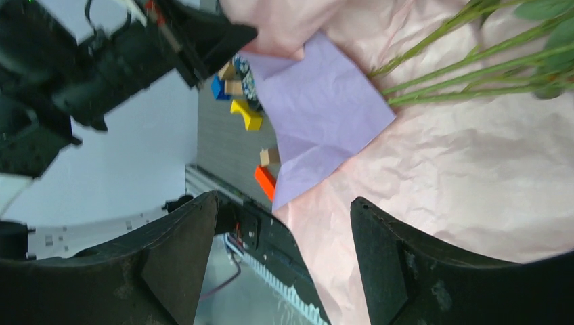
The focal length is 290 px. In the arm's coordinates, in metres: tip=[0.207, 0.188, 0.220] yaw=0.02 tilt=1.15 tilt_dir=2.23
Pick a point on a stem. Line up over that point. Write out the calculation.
Stem: pixel (505, 66)
Where the gripper would land: (459, 173)
Gap right in the image ≈ 0.038 m
Gap up in the image ≈ 0.087 m
Image right, in the arm's axes = (cos(yaw), sin(yaw)) = (cos(0.02), sin(0.02)) = (1.000, 0.020)
Image up, in the arm's axes = (-sin(yaw), cos(yaw)) = (-0.020, 1.000)
Move = gap right × image right + gap up × image up = 0.038 × (1.000, 0.020) + 0.087 × (-0.020, 1.000) = (0.036, 0.088) m
Goal = tip + move = (0.207, 0.188) + (0.036, 0.088) = (0.243, 0.276) m
Distance to move = √(0.036² + 0.088²) = 0.095 m
Lined up before the move (within 0.02 m)? 0.095 ≥ 0.02, so no
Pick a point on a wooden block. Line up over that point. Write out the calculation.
Wooden block: pixel (269, 154)
Where the gripper would land: (459, 173)
Gap right in the image ≈ -0.289 m
Gap up in the image ≈ 0.010 m
Image right, in the arm's axes = (cos(yaw), sin(yaw)) = (cos(0.02), sin(0.02)) = (1.000, 0.020)
Image up, in the arm's axes = (-sin(yaw), cos(yaw)) = (-0.020, 1.000)
Move = gap right × image right + gap up × image up = -0.289 × (1.000, 0.020) + 0.010 × (-0.020, 1.000) = (-0.289, 0.004) m
Goal = tip + move = (0.207, 0.188) + (-0.289, 0.004) = (-0.082, 0.192) m
Distance to move = √((-0.289)² + 0.004²) = 0.289 m
Lined up before the move (within 0.02 m)? 0.289 ≥ 0.02, so no
